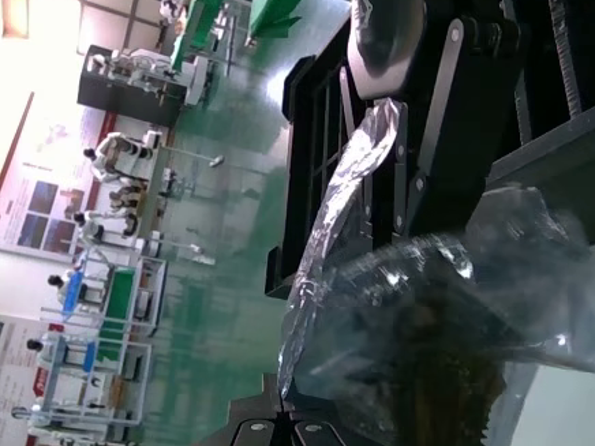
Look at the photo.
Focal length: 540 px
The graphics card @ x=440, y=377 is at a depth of 220 millimetres.
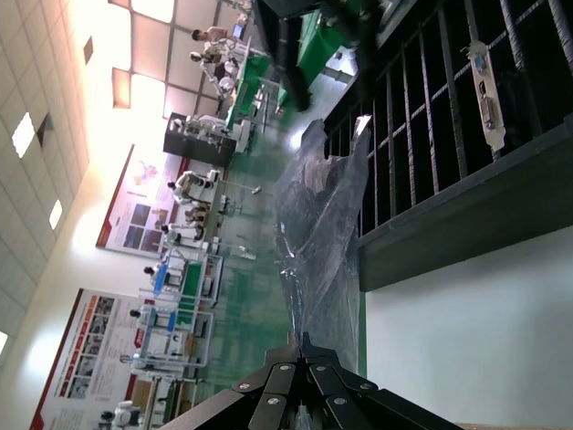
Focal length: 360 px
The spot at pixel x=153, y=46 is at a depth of 7697 millimetres.
